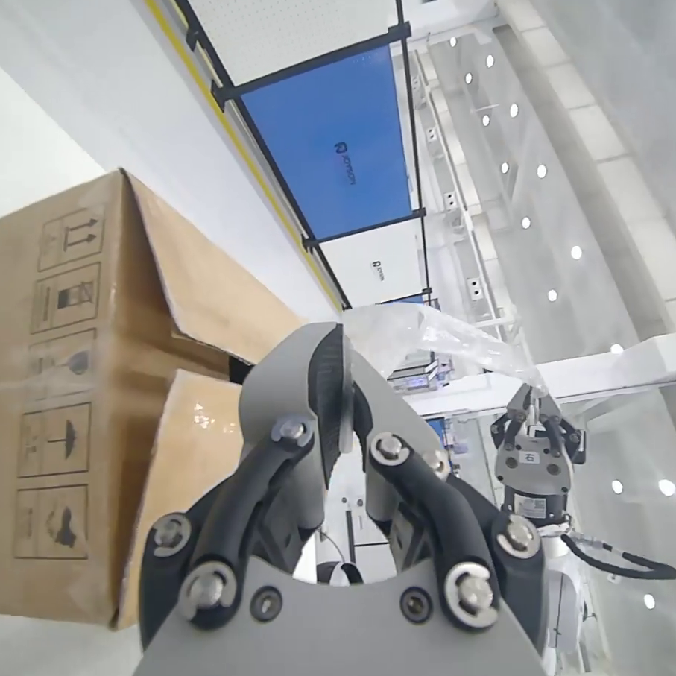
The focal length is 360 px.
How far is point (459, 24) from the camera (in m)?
5.164
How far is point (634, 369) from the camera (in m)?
4.170
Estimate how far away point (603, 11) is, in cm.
409.0
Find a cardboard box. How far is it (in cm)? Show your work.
Location: (89, 319)
Edge pixels: (61, 619), (143, 184)
Span in pixels = sqrt((143 - 61)^2 + (619 - 184)^2) = 443 px
Real span ≈ 23.0 cm
Distance from the camera = focal length * real span / span in pixels = 360 * 23.0 / 443 = 18.7 cm
